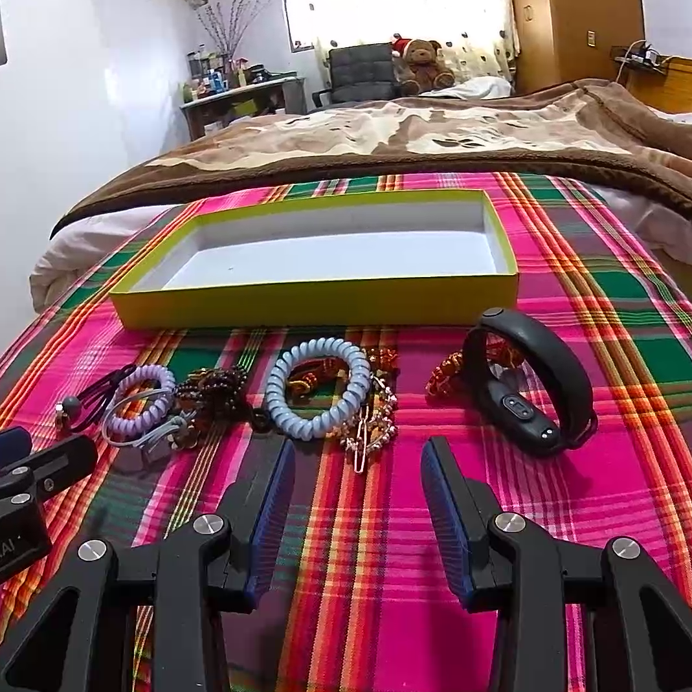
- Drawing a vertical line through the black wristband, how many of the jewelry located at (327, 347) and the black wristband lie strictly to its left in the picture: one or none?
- one
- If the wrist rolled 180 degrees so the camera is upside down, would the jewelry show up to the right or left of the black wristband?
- right
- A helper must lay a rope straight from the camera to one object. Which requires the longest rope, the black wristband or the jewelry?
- the jewelry
